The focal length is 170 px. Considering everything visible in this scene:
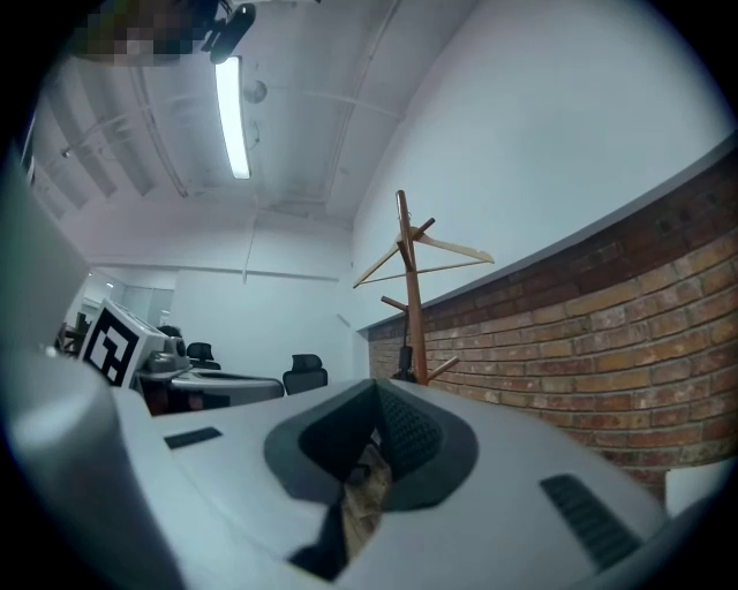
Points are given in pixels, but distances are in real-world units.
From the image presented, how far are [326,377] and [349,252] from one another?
5.592 feet

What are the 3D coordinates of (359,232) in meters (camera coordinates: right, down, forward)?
(-0.195, -0.819, 2.251)

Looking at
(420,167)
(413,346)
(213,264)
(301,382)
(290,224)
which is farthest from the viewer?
(290,224)

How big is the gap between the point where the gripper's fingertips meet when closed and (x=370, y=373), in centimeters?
204.1

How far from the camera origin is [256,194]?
2015 mm

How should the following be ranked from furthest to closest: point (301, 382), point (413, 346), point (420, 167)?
point (301, 382) → point (420, 167) → point (413, 346)

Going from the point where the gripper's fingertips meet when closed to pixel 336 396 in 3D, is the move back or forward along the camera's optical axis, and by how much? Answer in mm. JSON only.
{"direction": "back", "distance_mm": 29}

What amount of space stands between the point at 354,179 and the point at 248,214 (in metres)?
1.692

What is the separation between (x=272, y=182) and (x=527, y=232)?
8.765ft

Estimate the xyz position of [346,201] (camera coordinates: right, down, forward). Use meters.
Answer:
(-0.382, -1.294, 2.258)

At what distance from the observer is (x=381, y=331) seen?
5.671 feet

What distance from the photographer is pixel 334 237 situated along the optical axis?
2512 mm

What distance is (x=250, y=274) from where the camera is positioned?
1.978 m

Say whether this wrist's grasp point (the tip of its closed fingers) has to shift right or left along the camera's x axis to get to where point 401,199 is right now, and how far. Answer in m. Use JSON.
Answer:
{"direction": "right", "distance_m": 0.101}

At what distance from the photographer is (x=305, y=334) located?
1991mm

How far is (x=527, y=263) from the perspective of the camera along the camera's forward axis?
45.1 cm

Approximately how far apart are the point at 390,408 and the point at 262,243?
2679mm

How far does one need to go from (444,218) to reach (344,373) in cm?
194.3

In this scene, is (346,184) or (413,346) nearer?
(413,346)

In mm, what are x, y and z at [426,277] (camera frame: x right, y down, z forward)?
(271, -84, 878)

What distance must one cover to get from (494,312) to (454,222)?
41.8 centimetres

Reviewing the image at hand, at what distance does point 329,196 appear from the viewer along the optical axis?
2172 mm

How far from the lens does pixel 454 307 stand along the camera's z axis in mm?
853

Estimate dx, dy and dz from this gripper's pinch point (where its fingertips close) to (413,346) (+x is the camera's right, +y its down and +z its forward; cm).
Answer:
(10.4, 7.7, 30.4)

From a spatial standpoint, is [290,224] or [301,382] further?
[290,224]

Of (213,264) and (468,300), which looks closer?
(468,300)

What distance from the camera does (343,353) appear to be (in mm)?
2064
